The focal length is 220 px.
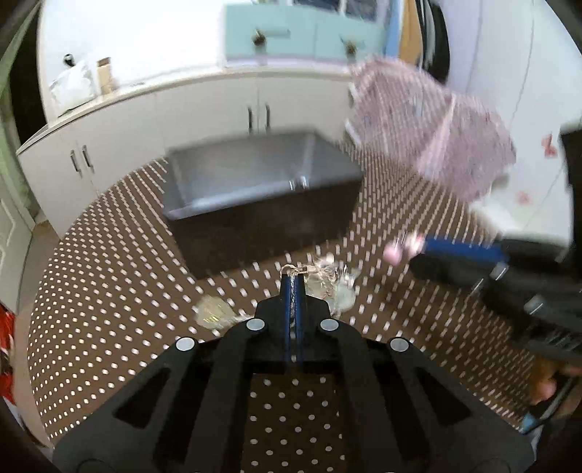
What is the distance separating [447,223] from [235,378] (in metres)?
0.28

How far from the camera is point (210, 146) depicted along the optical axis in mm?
177

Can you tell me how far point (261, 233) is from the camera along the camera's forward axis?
0.15m

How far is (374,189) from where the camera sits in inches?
10.40

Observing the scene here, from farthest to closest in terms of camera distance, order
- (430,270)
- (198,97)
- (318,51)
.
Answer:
(318,51) → (198,97) → (430,270)

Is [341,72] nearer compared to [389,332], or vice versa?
[389,332]

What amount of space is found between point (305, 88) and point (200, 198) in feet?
2.45

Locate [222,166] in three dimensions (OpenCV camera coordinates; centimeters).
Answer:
(-6.3, -5.4, 19.5)

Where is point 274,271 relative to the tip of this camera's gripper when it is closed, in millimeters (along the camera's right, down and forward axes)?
(-14, 2, 43)

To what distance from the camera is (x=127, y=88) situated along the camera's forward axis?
2.017 feet

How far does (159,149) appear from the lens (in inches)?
27.64

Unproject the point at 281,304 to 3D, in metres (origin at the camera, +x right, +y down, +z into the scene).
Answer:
(-0.005, 0.034, 0.094)

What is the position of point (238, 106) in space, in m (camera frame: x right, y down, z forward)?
(-0.194, -0.428, 0.716)

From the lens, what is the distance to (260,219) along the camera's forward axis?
0.450 ft

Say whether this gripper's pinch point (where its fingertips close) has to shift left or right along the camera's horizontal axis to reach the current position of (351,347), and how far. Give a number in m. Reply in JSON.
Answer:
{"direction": "right", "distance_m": 0.020}

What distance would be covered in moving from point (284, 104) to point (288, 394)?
87.0cm

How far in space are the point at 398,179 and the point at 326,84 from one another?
68.3cm

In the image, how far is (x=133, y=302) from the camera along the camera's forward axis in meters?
0.14

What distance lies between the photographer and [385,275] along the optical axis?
17.7 cm

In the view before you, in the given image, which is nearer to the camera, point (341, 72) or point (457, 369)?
point (457, 369)

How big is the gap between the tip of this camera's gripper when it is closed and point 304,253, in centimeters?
5.8

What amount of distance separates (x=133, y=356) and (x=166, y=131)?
30.88 inches

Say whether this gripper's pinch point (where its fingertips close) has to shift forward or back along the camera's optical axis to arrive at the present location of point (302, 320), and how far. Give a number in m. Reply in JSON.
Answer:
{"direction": "back", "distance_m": 0.047}

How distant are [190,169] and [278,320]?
0.514 ft

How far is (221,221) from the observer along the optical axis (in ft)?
0.41

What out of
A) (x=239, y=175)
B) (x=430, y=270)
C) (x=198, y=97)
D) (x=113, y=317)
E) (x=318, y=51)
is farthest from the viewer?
(x=318, y=51)

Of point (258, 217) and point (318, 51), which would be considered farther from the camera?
point (318, 51)
